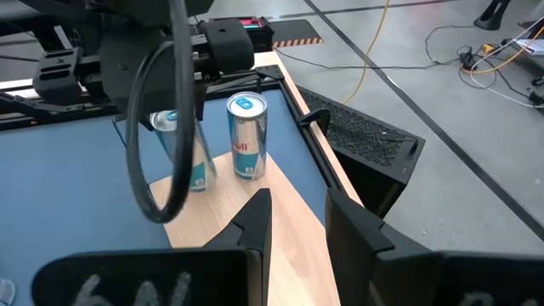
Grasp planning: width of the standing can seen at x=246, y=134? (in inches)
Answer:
1.9 inches
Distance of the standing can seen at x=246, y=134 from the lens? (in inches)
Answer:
14.2 inches
